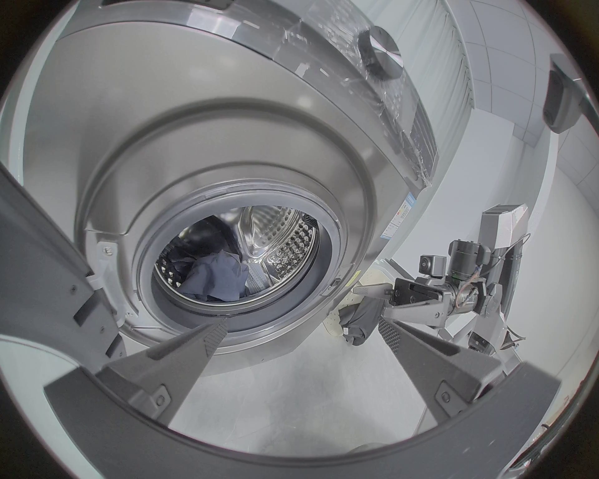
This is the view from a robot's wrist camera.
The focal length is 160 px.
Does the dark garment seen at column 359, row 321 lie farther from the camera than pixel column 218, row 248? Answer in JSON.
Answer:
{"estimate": true}
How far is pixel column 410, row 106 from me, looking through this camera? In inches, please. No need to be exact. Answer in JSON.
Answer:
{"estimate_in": 6}
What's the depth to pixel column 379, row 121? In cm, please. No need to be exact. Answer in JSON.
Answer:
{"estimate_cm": 15}
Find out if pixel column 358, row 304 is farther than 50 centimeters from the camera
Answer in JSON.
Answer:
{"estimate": true}
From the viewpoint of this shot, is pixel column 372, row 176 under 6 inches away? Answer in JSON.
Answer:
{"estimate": false}
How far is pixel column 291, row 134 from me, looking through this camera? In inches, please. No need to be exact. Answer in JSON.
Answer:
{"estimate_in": 5}
